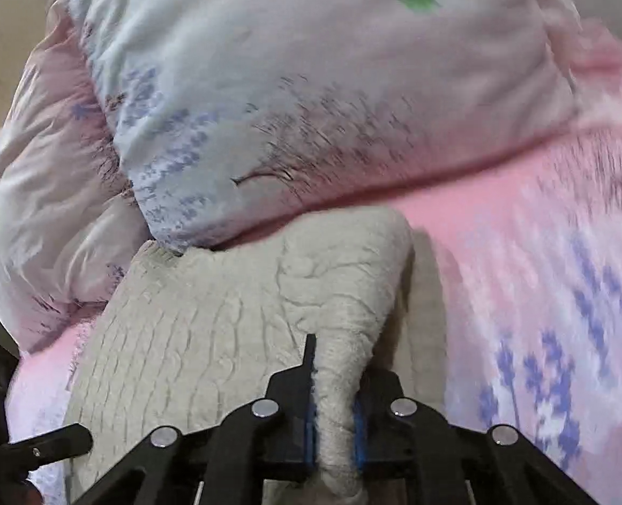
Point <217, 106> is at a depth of 20.1 cm.
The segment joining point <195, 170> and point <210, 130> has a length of 3.7 cm.
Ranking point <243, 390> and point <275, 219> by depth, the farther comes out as point <275, 219>.
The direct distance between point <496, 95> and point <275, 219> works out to 18.7 cm.
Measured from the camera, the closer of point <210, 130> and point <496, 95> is point <496, 95>.
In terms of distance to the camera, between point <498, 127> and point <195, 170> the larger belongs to point <195, 170>.
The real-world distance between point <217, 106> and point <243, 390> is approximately 17.6 cm.
